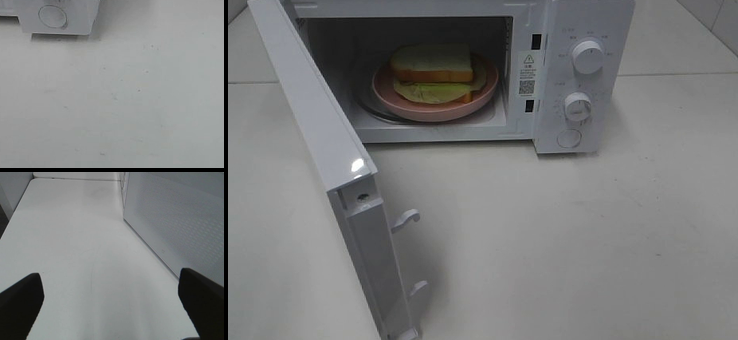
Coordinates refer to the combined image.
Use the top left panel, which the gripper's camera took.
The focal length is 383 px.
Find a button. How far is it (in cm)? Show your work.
Pixel: (52, 17)
Edges: (38, 17), (66, 17)
Span in pixels = 66 - 38 = 28 px
Physical span: about 3.6 cm
Depth = focal length * physical span / span in pixels = 383 * 3.6 / 28 = 49.2 cm
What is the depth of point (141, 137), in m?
0.43
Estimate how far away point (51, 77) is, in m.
0.49
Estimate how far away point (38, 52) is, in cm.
52.1
